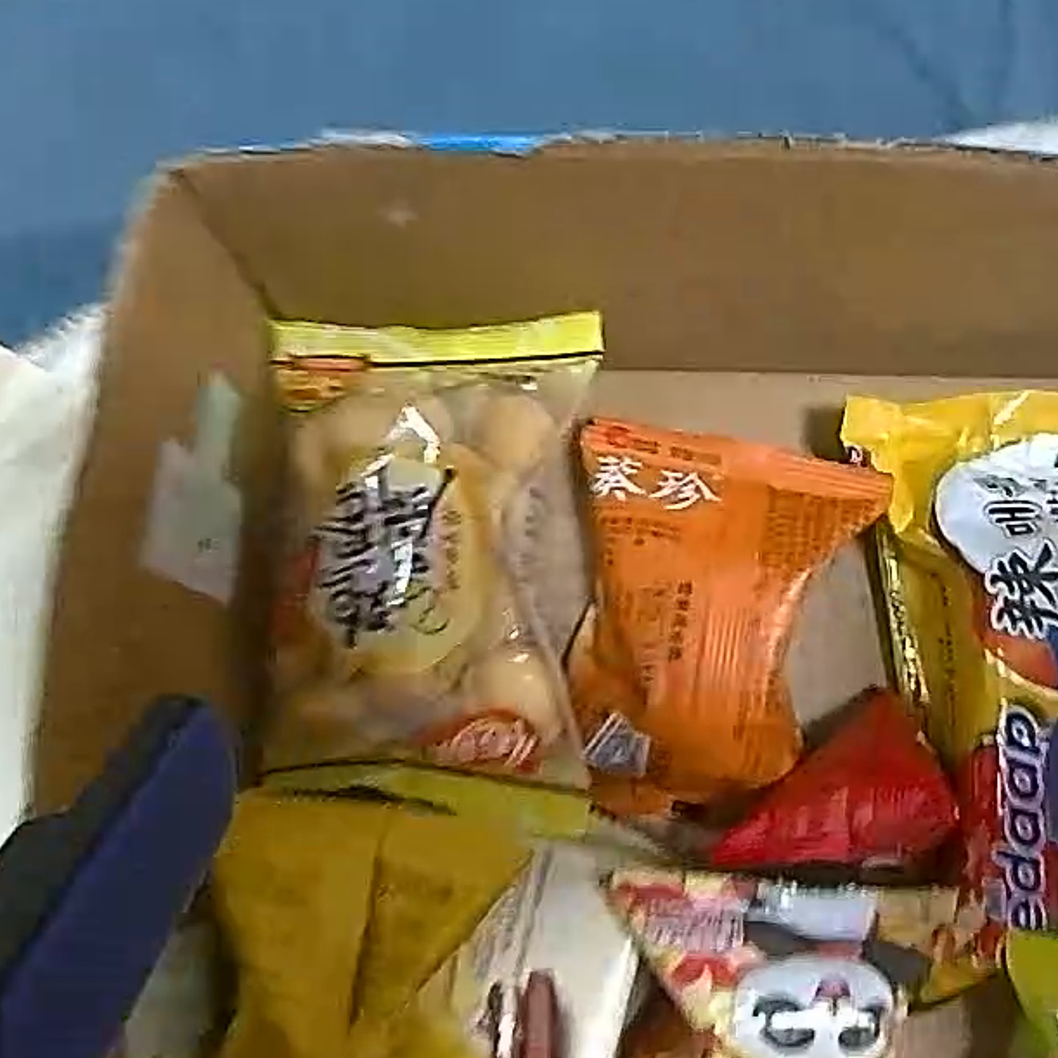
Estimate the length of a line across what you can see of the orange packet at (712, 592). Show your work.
True span ≈ 9.6 cm
Edges: (678, 813), (737, 439)
Span in the image = √((737 − 678)² + (813 − 439)²) = 379 px
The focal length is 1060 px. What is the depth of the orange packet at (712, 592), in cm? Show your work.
Distance = focal length × true span ÷ span in the image = 1060 × 9.6 ÷ 379 = 26.8 cm
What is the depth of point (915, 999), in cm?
21.4
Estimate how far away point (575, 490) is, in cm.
28.0
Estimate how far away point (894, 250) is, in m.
0.237
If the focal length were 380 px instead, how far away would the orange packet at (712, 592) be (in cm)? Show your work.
Distance = focal length × true span ÷ span in the image = 380 × 9.6 ÷ 379 = 9.6 cm
